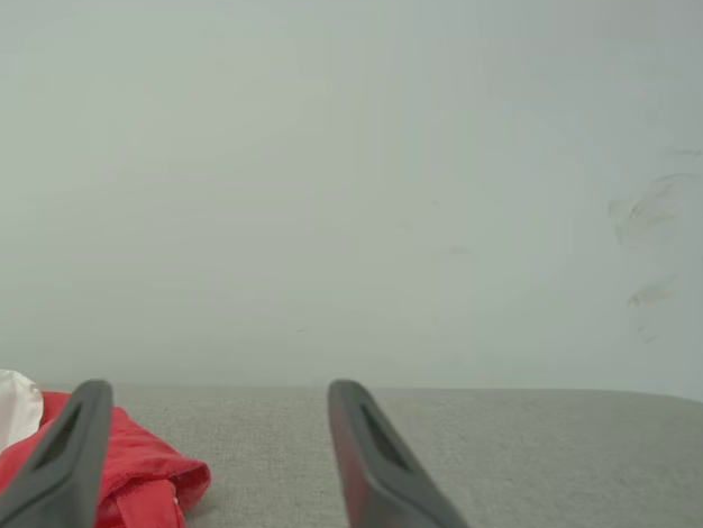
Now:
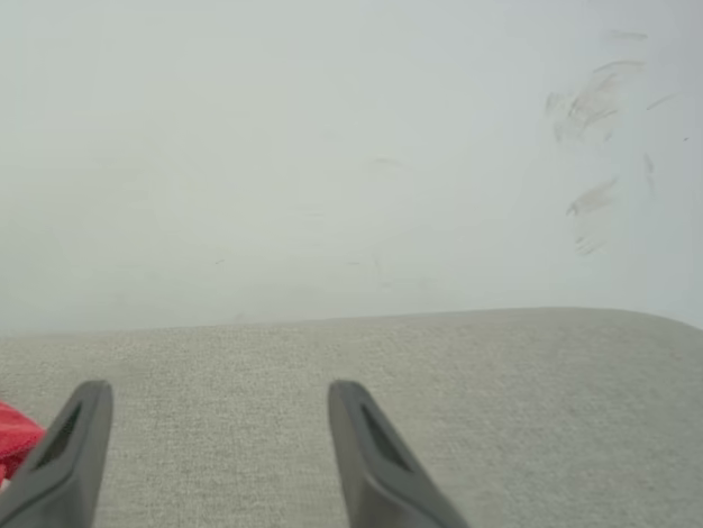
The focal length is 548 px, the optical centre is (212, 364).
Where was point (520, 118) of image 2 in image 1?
[583, 220]
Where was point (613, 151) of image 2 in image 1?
[671, 251]
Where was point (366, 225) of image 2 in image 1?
[439, 305]
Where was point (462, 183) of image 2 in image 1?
[528, 274]
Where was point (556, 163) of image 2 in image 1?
[617, 260]
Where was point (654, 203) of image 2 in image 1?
out of view
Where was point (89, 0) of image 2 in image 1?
[214, 113]
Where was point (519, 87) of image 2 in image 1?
[583, 193]
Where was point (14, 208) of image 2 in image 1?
[131, 275]
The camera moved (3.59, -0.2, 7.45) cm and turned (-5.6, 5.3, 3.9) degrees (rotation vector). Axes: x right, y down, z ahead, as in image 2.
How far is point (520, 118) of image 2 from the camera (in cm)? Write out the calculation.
Same point in image 1: (583, 220)
Lens distortion: too large to triangulate
Depth ≈ 48.8 cm
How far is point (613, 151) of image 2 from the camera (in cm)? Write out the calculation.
Same point in image 1: (671, 251)
Lens distortion: too large to triangulate
Depth ≈ 49.9 cm
